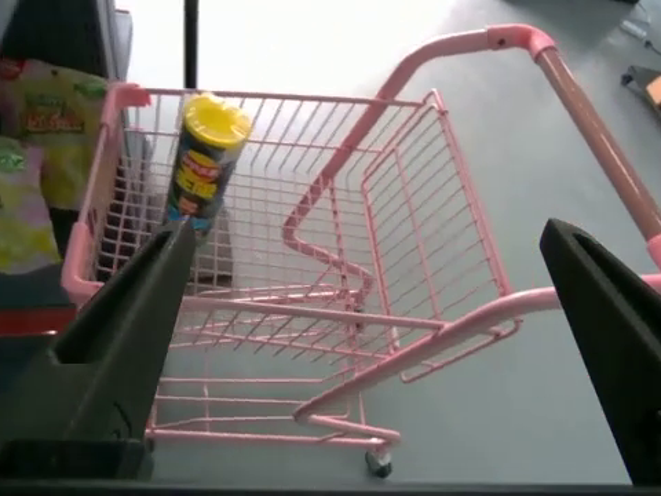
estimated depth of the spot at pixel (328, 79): 1.95 m
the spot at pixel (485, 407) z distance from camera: 1.28 m
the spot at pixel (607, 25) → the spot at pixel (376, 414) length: 3.27 m
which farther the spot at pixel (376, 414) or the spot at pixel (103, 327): the spot at pixel (376, 414)
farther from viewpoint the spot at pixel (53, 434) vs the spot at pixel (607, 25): the spot at pixel (607, 25)
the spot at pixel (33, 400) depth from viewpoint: 0.07 m
